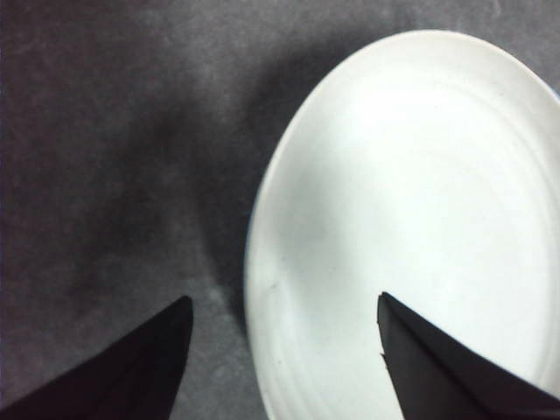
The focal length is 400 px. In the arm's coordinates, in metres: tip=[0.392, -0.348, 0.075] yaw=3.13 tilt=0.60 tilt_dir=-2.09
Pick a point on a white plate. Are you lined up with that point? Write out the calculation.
White plate: at (411, 185)
Going straight down, the gripper lands at: (268, 301)
Offset right in the image ≈ 0.075 m
Offset up in the image ≈ 0.051 m
Image right, in the arm's axes = (cos(yaw), sin(yaw)) = (cos(3.13), sin(3.13)) = (-1.000, 0.012)
Image up, in the arm's axes = (-sin(yaw), cos(yaw)) = (-0.012, -1.000)
Move = offset right * image right + offset up * image up = 0.075 * (-1.000, 0.012) + 0.051 * (-0.012, -1.000) = (-0.076, -0.050) m
New position = tip + move = (0.392, -0.348) + (-0.076, -0.050) = (0.316, -0.398) m
Length of the move = sqrt((-0.076)^2 + (-0.050)^2) = 0.091 m
Lined up (within 0.02 m)? 0.091 >= 0.02, so no
